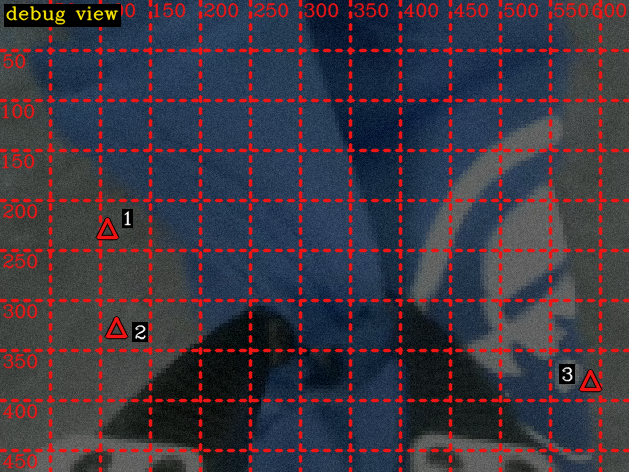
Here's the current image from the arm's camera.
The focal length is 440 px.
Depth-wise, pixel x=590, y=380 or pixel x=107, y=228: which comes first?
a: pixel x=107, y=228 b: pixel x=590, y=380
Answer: a
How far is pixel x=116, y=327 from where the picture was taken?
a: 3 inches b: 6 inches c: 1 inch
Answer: b
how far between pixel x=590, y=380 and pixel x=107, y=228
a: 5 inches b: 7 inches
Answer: b
